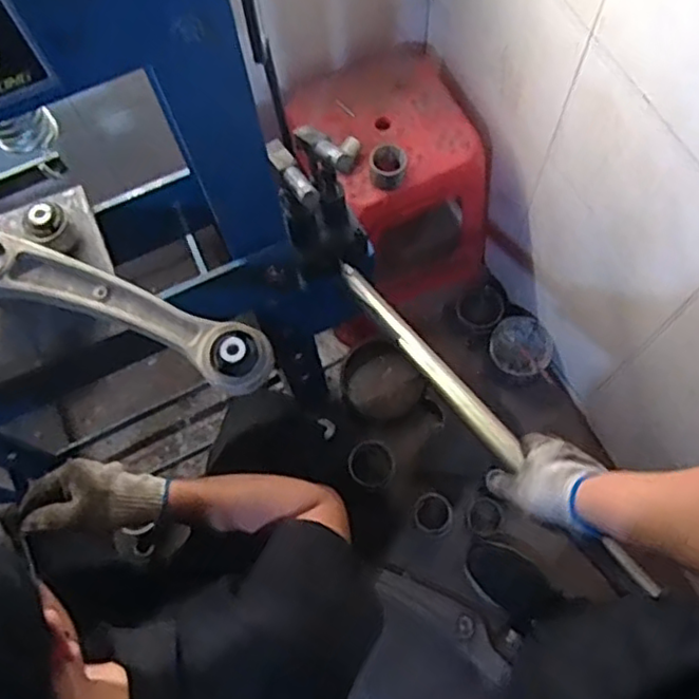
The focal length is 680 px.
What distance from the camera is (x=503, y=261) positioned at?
1292mm

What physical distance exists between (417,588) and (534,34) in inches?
35.90

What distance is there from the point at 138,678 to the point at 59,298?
34.8cm

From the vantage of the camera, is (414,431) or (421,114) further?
(414,431)

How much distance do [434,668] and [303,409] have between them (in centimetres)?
49.5

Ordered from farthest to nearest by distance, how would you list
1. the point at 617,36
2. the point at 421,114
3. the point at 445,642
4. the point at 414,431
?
the point at 414,431
the point at 445,642
the point at 421,114
the point at 617,36

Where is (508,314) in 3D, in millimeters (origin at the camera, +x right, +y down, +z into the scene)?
(314, -70, 1326)

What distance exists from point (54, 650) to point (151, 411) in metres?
0.89

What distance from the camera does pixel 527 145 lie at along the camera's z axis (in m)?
1.04

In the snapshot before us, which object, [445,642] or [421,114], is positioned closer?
[421,114]

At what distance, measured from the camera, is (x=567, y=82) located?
2.901 feet

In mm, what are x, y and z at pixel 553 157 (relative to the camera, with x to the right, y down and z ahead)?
(304, -285, 989)

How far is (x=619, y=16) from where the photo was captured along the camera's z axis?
0.74 m

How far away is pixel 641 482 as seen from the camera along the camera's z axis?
0.54m

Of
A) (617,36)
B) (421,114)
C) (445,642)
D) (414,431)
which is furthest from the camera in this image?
(414,431)

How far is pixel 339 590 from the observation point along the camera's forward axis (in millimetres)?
687

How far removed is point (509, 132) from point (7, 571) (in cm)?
90.7

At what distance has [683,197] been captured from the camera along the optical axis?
0.77 metres

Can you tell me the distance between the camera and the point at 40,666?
476 millimetres

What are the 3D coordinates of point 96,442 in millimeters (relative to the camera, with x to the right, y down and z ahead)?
(-476, 175, 1324)

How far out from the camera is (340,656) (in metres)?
0.66

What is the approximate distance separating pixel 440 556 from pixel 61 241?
832 mm
